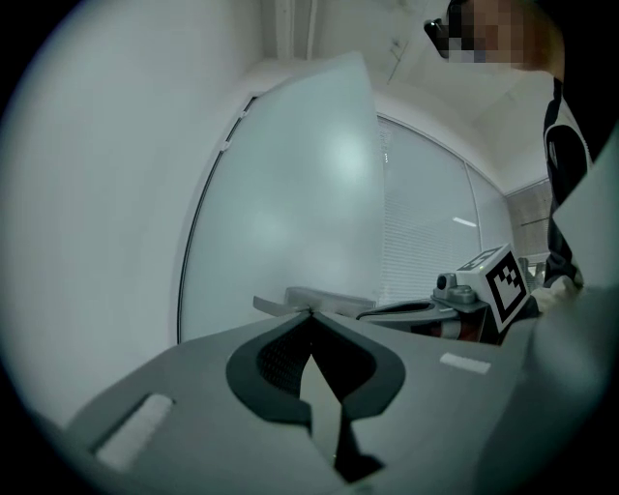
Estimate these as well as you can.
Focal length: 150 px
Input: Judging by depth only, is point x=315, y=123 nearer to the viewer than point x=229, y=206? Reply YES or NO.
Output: NO.
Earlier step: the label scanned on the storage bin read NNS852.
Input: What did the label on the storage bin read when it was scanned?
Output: The storage bin's label read NNS852.
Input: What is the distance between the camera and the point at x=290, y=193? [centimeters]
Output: Approx. 76 cm.
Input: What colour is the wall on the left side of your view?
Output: White
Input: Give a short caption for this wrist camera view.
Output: Gripper facing a frosted panel and blinds
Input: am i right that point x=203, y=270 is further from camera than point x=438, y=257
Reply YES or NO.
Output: NO.
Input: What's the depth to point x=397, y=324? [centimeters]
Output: Approx. 12 cm.
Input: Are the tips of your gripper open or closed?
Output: Closed
